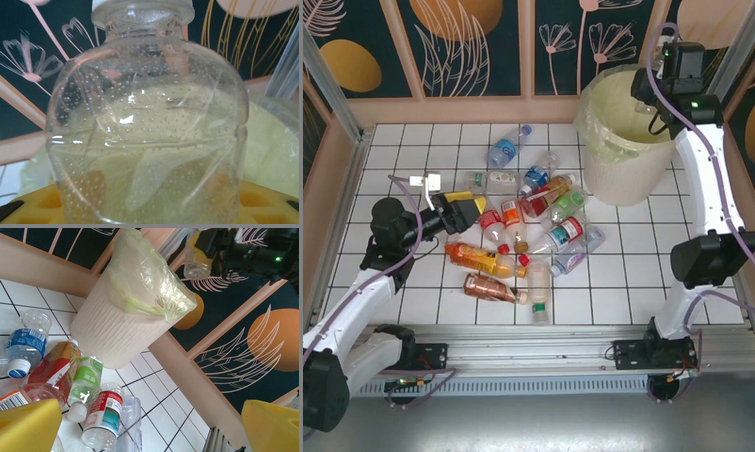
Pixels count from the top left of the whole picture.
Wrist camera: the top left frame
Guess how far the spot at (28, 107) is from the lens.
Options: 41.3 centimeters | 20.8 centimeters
41.3 centimeters
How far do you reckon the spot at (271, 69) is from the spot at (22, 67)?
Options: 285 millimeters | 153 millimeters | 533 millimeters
533 millimeters
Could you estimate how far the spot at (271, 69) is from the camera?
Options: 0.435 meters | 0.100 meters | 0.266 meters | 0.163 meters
0.435 meters
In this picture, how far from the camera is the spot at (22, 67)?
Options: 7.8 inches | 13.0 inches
13.0 inches
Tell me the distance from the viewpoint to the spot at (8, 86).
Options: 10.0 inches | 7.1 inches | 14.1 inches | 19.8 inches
14.1 inches
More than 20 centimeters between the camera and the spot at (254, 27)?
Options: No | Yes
Yes
